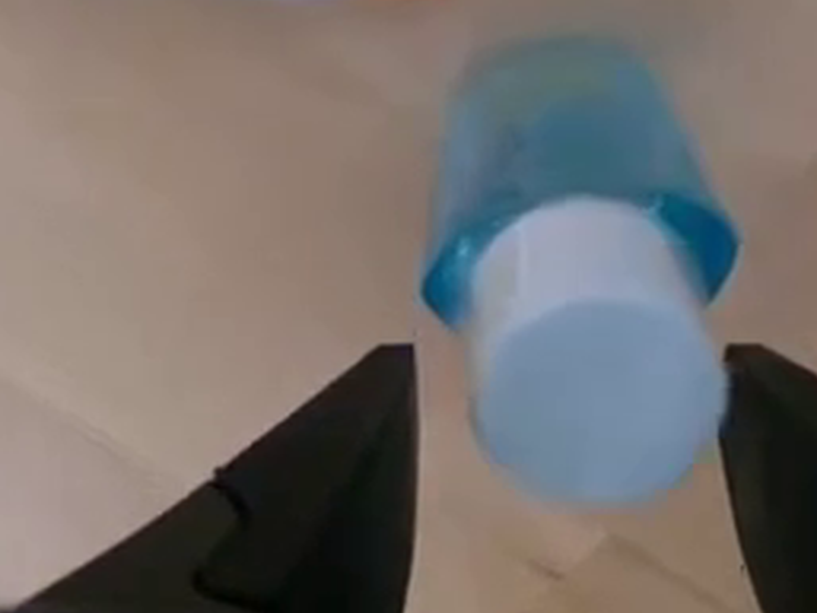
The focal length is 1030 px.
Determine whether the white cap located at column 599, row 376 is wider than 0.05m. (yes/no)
No

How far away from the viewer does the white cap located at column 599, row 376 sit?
9.3cm

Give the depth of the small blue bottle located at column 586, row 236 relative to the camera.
10.1cm

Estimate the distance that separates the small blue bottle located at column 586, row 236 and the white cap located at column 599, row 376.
1.5cm

